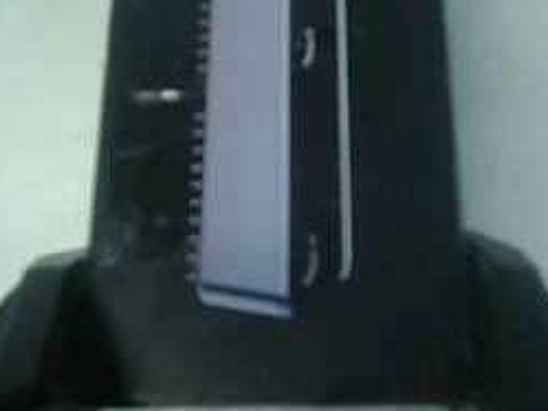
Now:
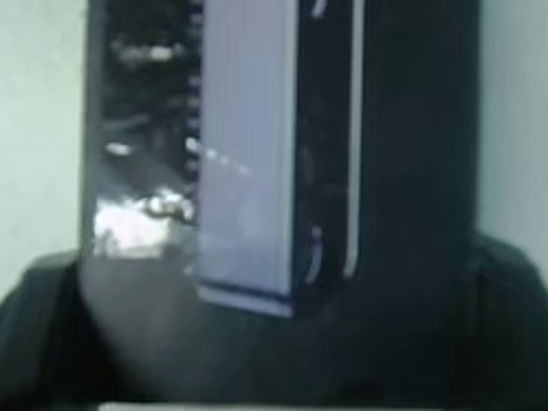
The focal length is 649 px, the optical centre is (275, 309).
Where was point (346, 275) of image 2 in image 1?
moved
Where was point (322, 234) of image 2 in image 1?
moved
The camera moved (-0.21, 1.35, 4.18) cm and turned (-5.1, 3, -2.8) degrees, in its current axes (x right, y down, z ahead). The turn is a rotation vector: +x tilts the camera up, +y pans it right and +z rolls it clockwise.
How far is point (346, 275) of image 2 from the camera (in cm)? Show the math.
Match in image 1: it moved, so can't triangulate
Estimated depth ≈ 9.7 cm
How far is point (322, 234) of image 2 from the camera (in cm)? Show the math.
Match in image 1: it moved, so can't triangulate
Estimated depth ≈ 9.7 cm
